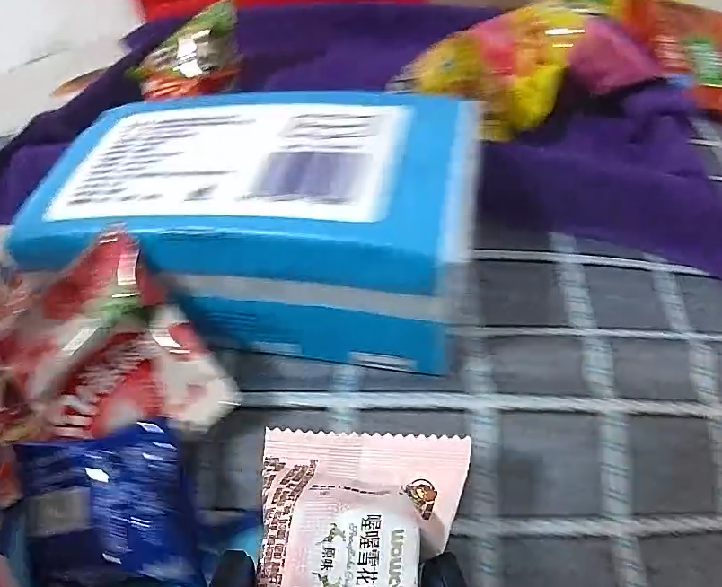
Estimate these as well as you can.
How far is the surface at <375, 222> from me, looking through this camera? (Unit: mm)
148 mm
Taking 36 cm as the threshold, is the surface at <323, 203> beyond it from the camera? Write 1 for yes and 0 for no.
0
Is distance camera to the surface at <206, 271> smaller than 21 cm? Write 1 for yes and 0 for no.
1
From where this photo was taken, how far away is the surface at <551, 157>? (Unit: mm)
206 mm
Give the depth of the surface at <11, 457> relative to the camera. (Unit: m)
0.143 m
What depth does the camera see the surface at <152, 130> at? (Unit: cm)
19.4 cm
